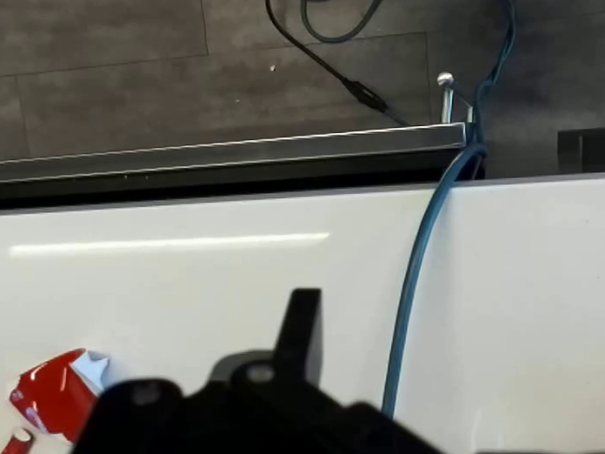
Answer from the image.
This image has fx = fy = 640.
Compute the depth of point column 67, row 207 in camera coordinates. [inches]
20.7
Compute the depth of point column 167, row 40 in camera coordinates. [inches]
55.9
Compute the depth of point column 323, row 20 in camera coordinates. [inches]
52.1
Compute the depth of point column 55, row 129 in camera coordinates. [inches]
60.5
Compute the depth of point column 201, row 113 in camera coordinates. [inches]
56.1
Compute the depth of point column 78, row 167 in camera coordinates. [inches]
21.7
